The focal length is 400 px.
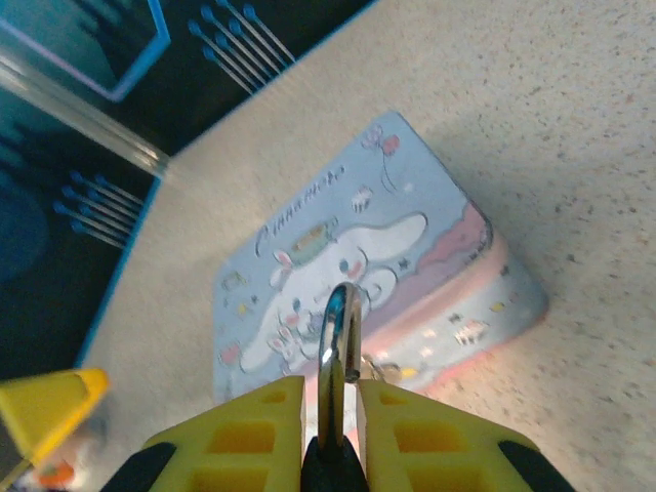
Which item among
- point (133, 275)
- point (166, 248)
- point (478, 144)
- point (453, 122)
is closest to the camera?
point (478, 144)

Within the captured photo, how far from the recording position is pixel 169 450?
0.202 ft

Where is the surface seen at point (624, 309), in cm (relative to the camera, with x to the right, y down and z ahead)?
(13.1, 2.6, 17.6)

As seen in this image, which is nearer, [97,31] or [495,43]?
[495,43]

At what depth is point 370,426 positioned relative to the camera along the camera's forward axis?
69mm

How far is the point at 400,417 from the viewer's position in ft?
0.234

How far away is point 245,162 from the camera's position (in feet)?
1.830

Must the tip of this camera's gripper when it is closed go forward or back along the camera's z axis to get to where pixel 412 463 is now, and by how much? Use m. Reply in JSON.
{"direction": "back", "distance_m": 0.034}

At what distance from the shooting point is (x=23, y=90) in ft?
2.397

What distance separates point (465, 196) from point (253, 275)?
5.61 inches

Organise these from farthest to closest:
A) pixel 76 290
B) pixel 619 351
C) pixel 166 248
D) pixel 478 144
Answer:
pixel 76 290
pixel 166 248
pixel 478 144
pixel 619 351

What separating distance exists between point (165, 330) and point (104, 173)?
49.2cm

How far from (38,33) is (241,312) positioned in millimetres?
731

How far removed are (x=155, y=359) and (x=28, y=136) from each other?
1.798 feet

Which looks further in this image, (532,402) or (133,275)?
(133,275)

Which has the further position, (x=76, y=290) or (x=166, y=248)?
(x=76, y=290)

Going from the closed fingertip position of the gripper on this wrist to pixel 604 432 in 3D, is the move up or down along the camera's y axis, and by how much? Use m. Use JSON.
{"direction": "down", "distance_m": 0.040}

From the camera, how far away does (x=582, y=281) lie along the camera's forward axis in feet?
0.632

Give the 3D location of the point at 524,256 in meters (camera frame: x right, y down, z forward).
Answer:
(0.107, 0.004, 0.219)

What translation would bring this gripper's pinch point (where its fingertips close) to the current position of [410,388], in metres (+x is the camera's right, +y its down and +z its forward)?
(0.042, 0.040, 0.122)

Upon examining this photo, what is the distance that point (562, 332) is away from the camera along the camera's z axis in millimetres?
189

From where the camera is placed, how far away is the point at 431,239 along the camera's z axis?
171mm

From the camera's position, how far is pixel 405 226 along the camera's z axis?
0.185 meters

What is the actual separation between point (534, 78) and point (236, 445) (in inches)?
11.62

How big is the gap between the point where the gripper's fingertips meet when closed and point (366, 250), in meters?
0.110

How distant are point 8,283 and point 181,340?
1.409 feet

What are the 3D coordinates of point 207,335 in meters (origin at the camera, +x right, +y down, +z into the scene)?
(-0.126, 0.088, 0.413)
